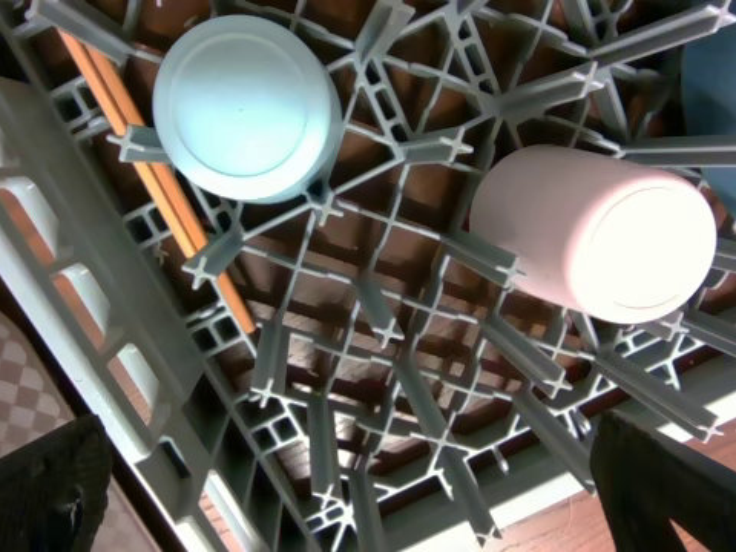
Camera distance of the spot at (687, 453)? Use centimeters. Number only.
7.8
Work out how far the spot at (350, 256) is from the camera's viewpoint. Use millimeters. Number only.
276
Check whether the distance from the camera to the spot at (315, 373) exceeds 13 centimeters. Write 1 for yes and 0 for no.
1
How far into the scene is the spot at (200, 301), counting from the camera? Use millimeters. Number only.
270
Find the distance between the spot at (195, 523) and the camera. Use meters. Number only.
0.195
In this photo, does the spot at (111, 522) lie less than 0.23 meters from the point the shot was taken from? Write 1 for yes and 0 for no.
0
